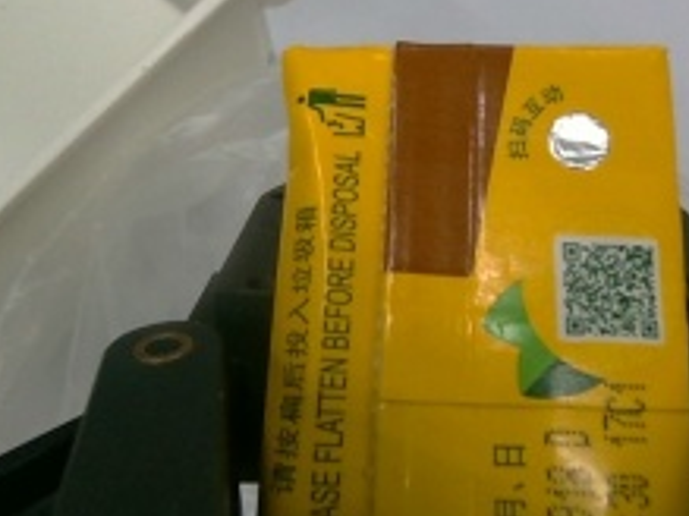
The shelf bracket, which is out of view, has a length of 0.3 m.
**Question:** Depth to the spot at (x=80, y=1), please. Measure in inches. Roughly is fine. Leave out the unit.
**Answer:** 12

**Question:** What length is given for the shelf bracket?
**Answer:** The shelf bracket's length is given as 0.3 m.

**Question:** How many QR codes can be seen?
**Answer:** Just one.

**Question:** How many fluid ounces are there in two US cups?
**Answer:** Two US cups hold 16 US fluid ounces.

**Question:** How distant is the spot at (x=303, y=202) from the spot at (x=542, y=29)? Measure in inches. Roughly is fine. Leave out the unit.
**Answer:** 9

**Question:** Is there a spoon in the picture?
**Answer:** No, there isn't.

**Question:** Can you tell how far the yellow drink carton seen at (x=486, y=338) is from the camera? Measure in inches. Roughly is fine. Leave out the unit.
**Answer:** 3

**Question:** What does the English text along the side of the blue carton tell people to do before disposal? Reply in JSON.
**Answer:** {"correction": "the carton is yellow, not blue", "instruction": "flatten it before disposal"}

